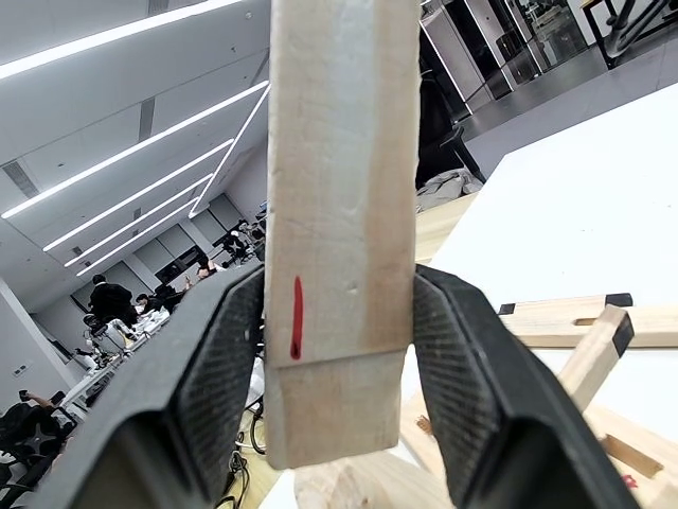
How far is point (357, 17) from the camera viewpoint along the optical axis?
8.7cm

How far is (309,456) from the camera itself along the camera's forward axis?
9.1 centimetres

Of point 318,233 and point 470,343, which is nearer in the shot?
point 470,343

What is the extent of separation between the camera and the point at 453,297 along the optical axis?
7.2 centimetres

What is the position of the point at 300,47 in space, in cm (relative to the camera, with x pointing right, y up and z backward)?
(-0.9, 5.6, -8.3)

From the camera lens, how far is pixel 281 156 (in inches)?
3.18

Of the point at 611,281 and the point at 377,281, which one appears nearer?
the point at 377,281

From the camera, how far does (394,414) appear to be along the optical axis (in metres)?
0.10

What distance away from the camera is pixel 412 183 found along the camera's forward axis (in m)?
0.09

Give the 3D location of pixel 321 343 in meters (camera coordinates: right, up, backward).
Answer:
(-0.004, -0.021, -0.084)

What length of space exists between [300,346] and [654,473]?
278mm

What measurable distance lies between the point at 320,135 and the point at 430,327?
0.06 m

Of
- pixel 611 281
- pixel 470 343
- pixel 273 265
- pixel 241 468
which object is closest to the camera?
pixel 470 343

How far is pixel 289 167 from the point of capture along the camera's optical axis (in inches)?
3.19

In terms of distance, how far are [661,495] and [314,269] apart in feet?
0.90

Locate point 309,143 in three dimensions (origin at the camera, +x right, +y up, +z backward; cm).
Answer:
(-0.7, 3.0, -8.2)

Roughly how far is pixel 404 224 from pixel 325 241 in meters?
0.02

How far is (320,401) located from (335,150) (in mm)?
67

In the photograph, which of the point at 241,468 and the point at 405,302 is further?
the point at 241,468

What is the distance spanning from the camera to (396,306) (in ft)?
0.29

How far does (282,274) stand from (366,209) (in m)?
0.03

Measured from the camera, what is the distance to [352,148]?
0.280 feet

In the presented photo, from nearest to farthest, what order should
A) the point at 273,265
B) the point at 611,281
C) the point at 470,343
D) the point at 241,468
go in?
the point at 470,343 < the point at 273,265 < the point at 611,281 < the point at 241,468
